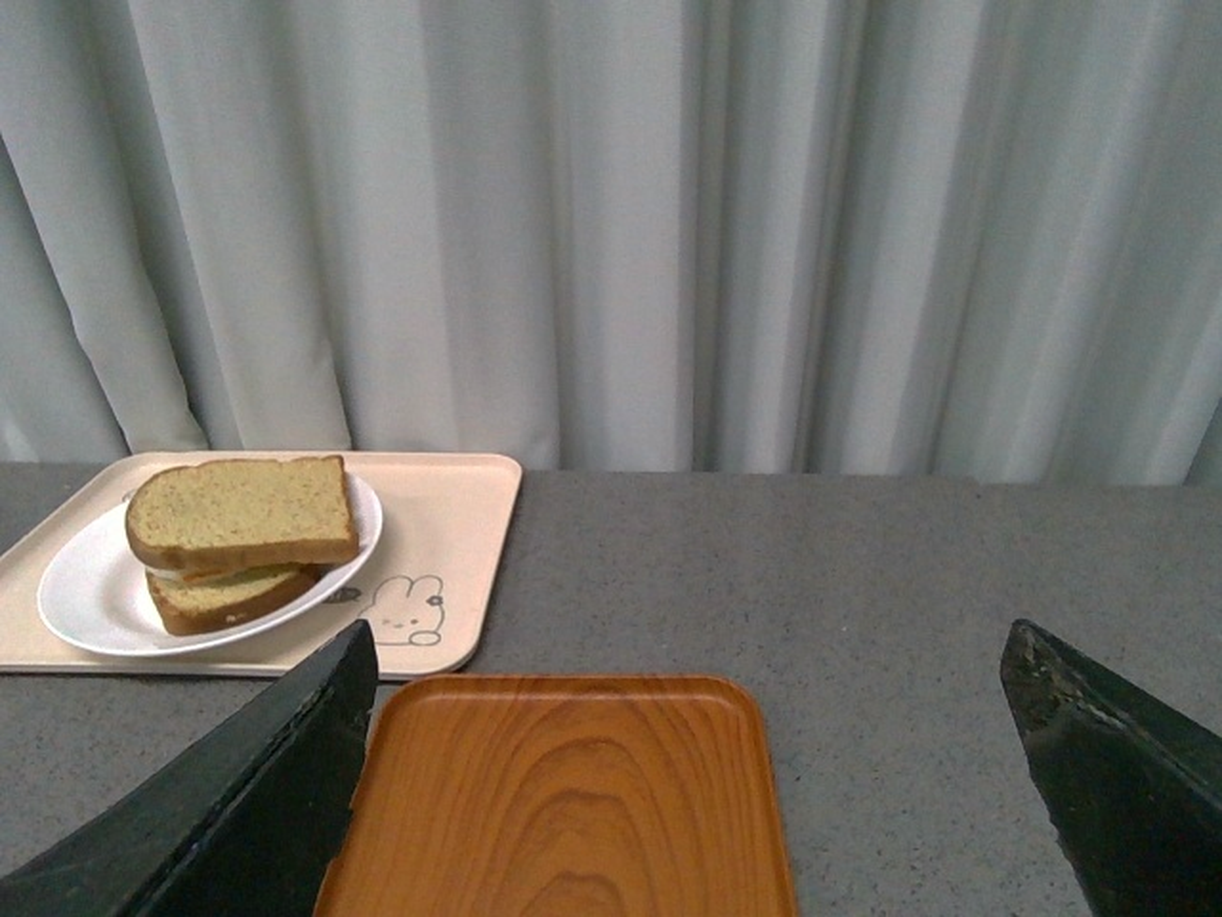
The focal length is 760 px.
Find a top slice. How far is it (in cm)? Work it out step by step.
Position in the image: (226, 514)
Edges: (126, 518), (349, 509)
Span in pixels = √((349 - 126)² + (518 - 509)²) = 223 px
Actual span ≈ 14.1 cm
Distance = focal length × actual span / span in pixels = 760 × 14.1 / 223 = 48.1 cm
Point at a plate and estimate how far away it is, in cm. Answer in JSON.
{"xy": [96, 606], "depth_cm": 52.8}
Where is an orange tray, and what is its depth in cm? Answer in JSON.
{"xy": [545, 793], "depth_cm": 40.0}
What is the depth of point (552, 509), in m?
0.647
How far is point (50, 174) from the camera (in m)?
0.547
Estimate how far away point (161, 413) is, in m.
0.670
